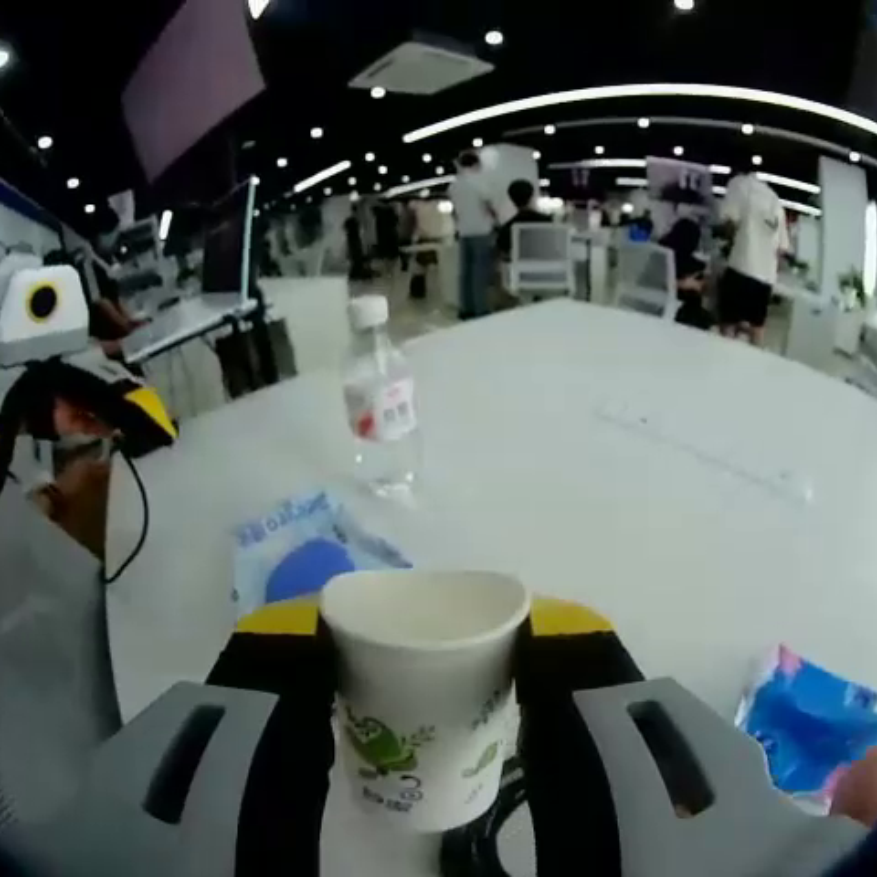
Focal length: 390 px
Prompt: If you guide a person facing the camera toward the small blue packet @ (306, 539) by clock directions, with 12 straight ahead, is it closer to 9 o'clock or 3 o'clock?
[A] 3 o'clock [B] 9 o'clock
Response: [A]

Prompt: Suppose you list the objects from nearest to farthest relative to the camera. Is the small blue packet @ (306, 539) listed earlier than the paper cup?
[A] yes [B] no
Response: [B]

Prompt: If the items were listed from top to bottom as they appear in the image, would the paper cup come before the bottle @ (379, 379)?
[A] no [B] yes
Response: [A]

Prompt: Is the claim 'the bottle @ (379, 379) is nearer the camera than the paper cup' false?
[A] yes [B] no
Response: [A]

Prompt: Suppose the small blue packet @ (306, 539) gets bumped rightward in the photo. Does that move it toward the centre?
[A] no [B] yes
Response: [B]

